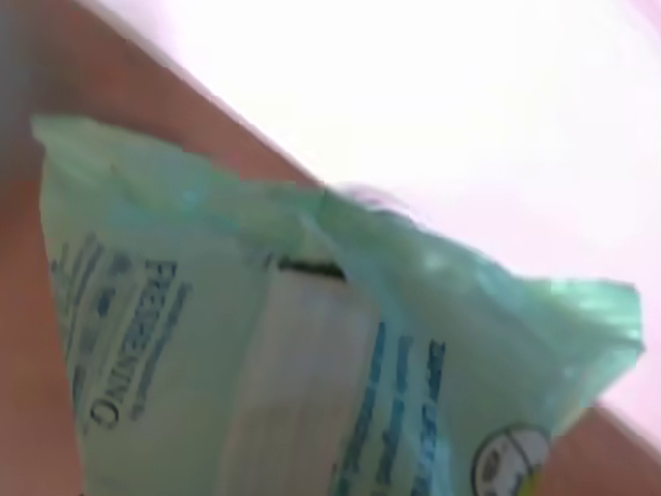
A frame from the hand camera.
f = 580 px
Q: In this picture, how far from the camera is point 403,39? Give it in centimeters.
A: 51.6 centimeters
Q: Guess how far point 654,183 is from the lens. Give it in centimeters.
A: 57.6 centimeters
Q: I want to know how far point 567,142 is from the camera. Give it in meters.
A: 0.561 meters
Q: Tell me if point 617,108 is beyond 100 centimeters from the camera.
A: No
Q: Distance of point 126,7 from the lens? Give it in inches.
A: 21.8 inches
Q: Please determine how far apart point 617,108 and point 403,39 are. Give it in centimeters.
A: 18.7 centimeters
